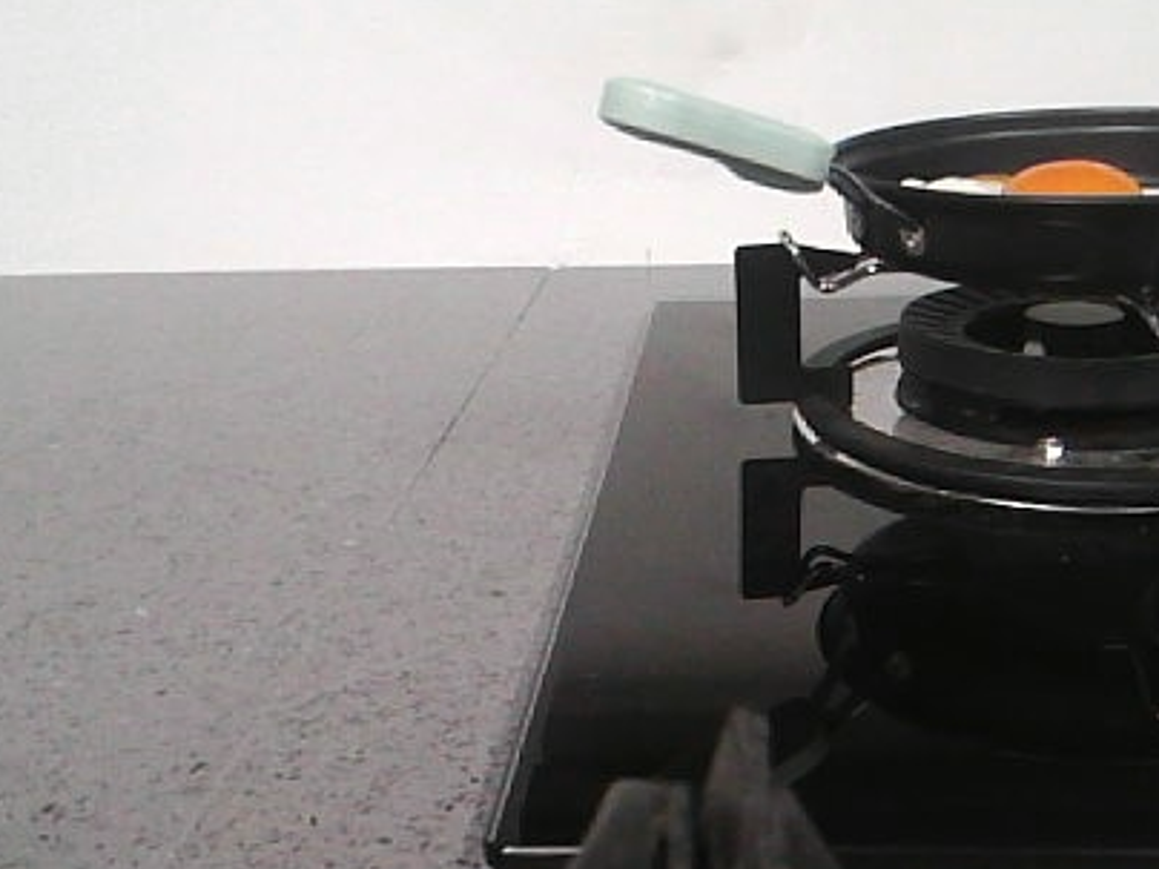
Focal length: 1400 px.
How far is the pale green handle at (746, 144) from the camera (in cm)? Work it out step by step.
Actual span ≈ 6.2 cm
Edge pixels: (600, 98), (827, 170)
Apparent span = √((827 − 600)² + (170 − 98)²) = 238 px
Depth = focal length × actual span / apparent span = 1400 × 6.2 / 238 = 36.5 cm
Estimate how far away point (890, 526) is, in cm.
38.8
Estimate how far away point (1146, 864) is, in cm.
25.1
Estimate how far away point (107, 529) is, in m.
0.411
